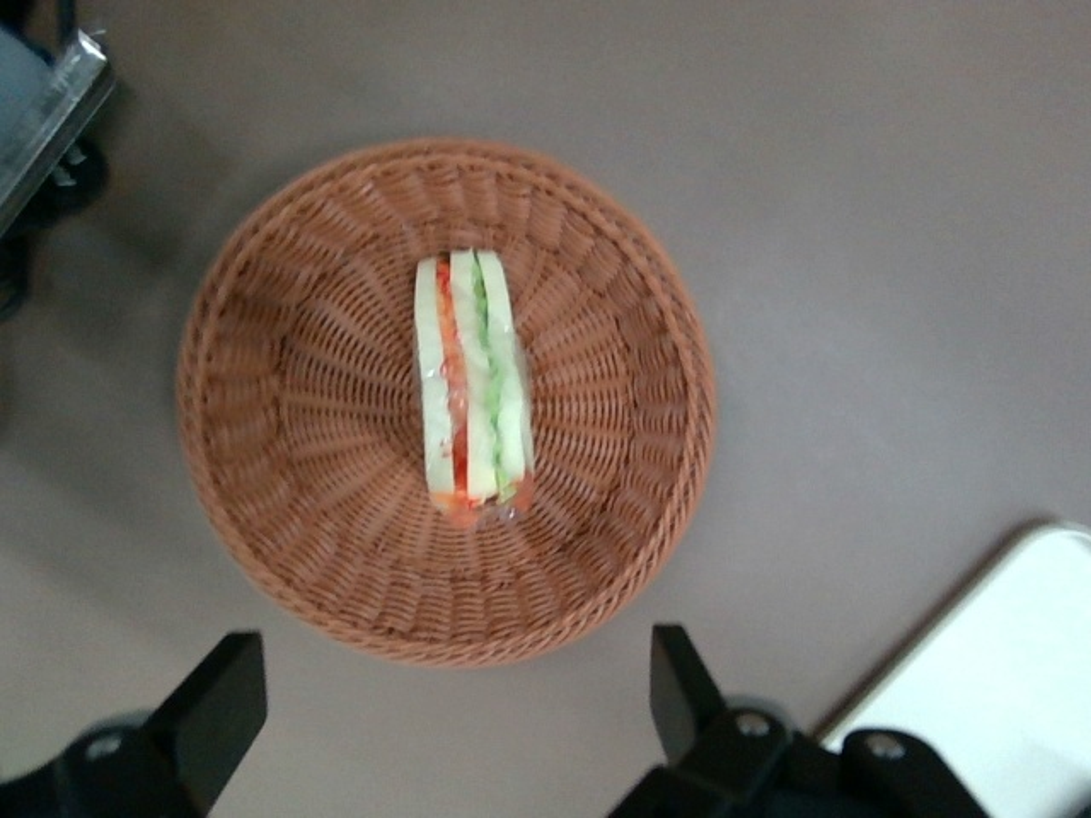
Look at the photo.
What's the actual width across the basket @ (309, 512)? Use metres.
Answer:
Probably around 0.288 m.
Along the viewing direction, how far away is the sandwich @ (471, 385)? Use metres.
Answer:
0.307 m from the camera.
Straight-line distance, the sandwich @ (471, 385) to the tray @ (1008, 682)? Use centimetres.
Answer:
Estimated: 42.3 cm.
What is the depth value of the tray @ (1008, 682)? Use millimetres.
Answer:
It's about 447 mm away.
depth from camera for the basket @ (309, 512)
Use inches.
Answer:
The depth is 15.6 in.
